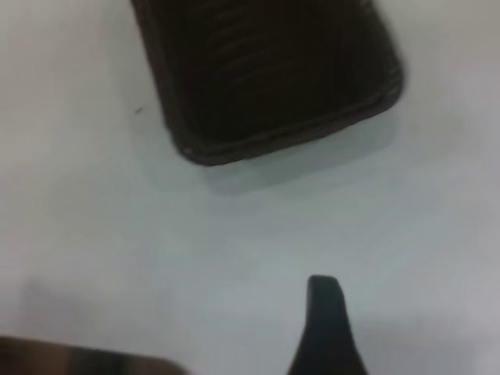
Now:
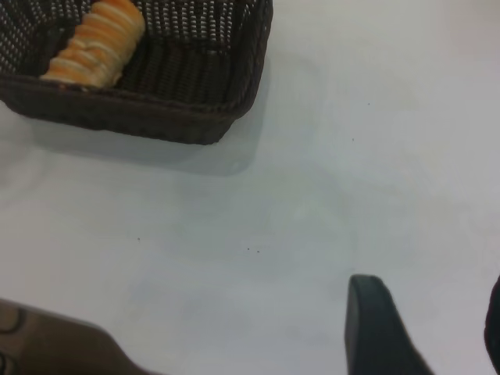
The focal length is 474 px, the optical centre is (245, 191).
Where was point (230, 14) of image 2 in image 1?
out of view
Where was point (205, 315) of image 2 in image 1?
[270, 337]
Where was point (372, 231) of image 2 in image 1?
[436, 215]
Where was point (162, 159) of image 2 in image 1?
[192, 170]
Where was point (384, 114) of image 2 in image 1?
[437, 59]
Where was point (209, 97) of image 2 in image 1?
[228, 83]
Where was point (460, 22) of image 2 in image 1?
out of view
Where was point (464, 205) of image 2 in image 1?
out of view
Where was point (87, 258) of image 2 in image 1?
[143, 295]
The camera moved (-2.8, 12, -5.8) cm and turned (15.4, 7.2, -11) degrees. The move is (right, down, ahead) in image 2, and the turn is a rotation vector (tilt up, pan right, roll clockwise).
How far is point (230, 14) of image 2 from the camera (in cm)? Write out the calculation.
Same point in image 1: out of view, so can't triangulate
Depth ~ 54.6 cm
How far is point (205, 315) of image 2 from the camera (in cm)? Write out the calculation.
Same point in image 1: (270, 337)
Lens distortion: small
Corrected for the turn = (270, 337) rotated by (-15.4, -7.2, 11) degrees = (164, 490)
Shift in y = 490 - 315 = 175 px
Pixels from centre = 490 - 191 = 299 px
Depth = (focal length * move down - pixels from centre * move ahead) / shift = (474 * 12 - 299 * (-5.8)) / 175 = (5688 - (-1734.2)) / 175 = 7422.2 / 175 = 42.4 cm
